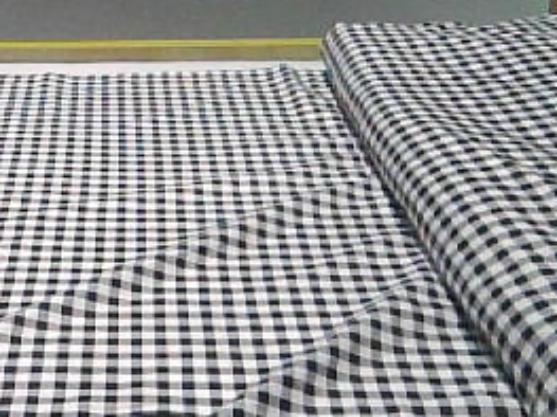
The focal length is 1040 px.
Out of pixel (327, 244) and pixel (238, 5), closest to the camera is pixel (327, 244).
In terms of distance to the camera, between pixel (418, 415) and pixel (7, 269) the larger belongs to pixel (7, 269).
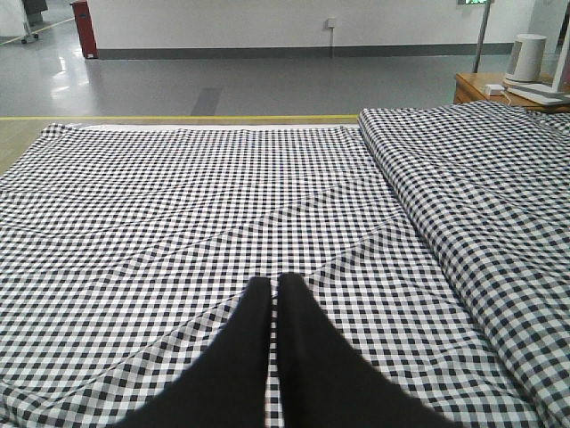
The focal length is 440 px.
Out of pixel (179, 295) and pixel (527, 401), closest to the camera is pixel (527, 401).
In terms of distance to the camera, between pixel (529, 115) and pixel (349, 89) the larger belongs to pixel (349, 89).
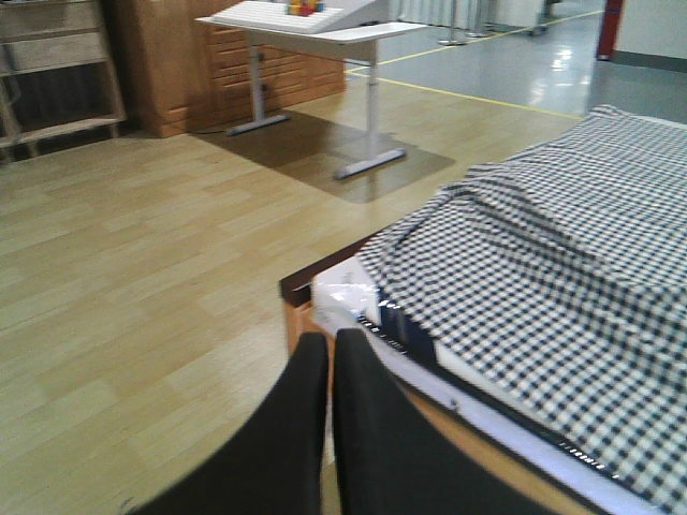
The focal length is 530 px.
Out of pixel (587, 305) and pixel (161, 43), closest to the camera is pixel (587, 305).
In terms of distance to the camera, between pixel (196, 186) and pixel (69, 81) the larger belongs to pixel (69, 81).
